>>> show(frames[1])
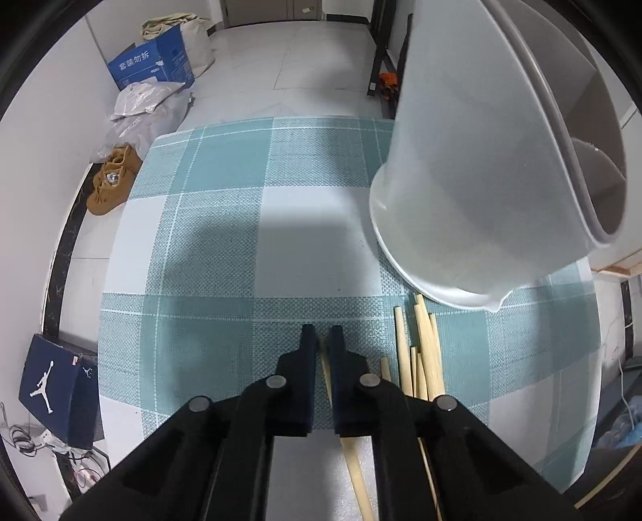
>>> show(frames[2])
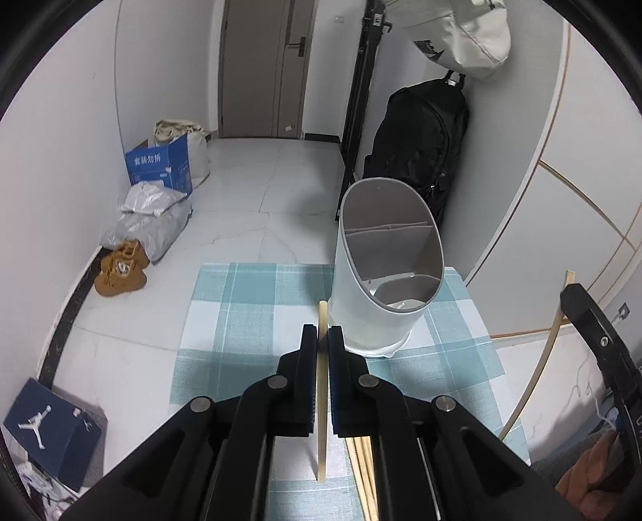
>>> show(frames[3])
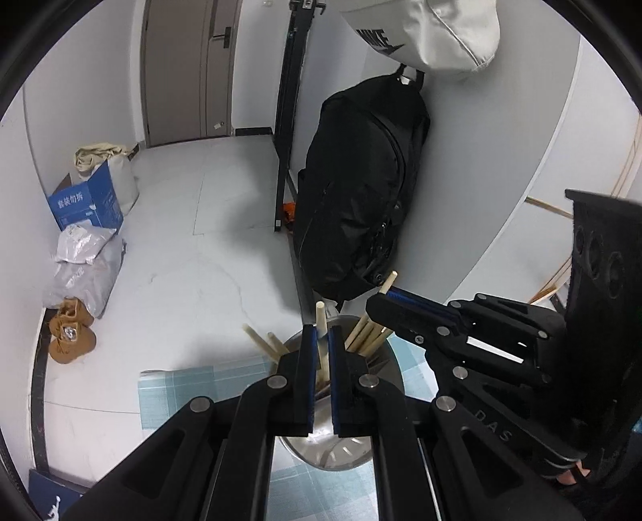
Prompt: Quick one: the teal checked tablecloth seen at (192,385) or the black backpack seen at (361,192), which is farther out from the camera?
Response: the black backpack

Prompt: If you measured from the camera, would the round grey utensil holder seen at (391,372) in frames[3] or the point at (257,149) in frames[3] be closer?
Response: the round grey utensil holder seen at (391,372) in frames[3]

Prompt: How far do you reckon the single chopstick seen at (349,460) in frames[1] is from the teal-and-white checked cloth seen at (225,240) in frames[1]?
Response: 14.3 centimeters

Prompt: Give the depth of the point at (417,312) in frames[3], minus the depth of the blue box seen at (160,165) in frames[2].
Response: -81.8 centimeters

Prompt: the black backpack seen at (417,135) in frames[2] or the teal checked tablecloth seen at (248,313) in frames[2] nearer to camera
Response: the teal checked tablecloth

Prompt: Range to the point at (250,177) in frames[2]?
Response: 147.9 centimeters

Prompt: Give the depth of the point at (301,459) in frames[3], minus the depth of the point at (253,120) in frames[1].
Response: -2.5 centimeters

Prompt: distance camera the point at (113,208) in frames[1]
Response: 61.2 centimeters

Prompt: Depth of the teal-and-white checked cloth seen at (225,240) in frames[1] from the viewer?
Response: 13.9 centimeters

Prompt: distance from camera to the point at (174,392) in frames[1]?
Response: 10.9 centimeters

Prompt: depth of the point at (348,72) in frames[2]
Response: 170.4 centimeters

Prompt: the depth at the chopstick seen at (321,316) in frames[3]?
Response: 13.1 centimeters

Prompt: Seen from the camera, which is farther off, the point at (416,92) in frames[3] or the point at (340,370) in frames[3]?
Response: the point at (416,92) in frames[3]

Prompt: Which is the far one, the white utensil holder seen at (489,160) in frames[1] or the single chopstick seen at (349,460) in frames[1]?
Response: the single chopstick

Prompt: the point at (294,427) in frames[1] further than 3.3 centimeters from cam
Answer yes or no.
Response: yes

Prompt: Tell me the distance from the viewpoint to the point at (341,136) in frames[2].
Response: 215.6 centimeters

